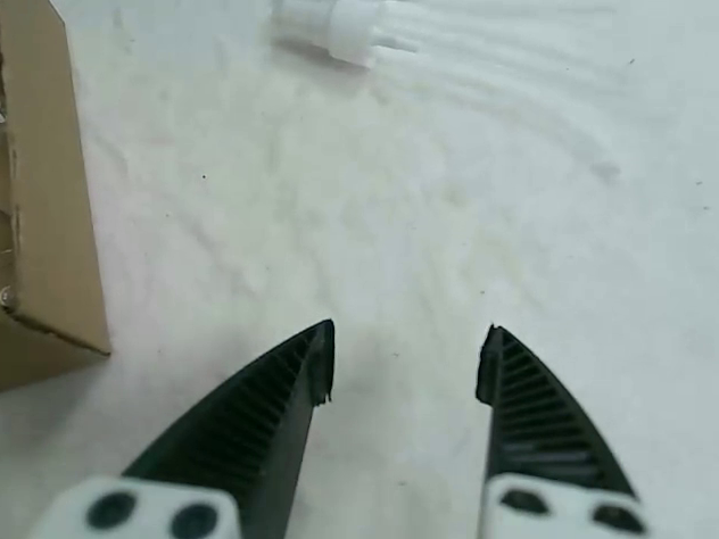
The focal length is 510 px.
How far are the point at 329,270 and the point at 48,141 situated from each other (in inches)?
4.05

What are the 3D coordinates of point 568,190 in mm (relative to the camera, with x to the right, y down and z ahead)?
(81, -31, 198)

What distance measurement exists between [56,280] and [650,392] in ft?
0.632

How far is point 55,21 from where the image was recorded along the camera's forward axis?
0.211m

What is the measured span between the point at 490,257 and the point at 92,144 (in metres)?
0.159

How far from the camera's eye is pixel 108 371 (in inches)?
6.91

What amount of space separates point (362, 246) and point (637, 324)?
0.333 feet

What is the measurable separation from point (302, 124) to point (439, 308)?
0.091m

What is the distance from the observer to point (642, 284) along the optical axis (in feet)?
0.607

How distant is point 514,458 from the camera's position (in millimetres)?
87

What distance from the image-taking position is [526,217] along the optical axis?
19.5 centimetres

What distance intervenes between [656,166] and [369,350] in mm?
135

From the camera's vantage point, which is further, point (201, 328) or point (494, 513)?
point (201, 328)

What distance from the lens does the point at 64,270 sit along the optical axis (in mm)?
161

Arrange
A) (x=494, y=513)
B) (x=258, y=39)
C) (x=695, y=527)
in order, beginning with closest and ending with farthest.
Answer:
1. (x=494, y=513)
2. (x=695, y=527)
3. (x=258, y=39)

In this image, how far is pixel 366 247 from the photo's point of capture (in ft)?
0.625

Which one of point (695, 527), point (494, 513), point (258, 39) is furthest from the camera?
point (258, 39)

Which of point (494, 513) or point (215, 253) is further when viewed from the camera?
point (215, 253)

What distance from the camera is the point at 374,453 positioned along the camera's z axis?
167 millimetres

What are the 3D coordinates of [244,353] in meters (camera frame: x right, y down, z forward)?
(-0.040, 0.029, 0.177)

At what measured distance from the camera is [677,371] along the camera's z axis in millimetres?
175

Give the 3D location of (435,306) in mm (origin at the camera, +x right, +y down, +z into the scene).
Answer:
(27, 13, 183)
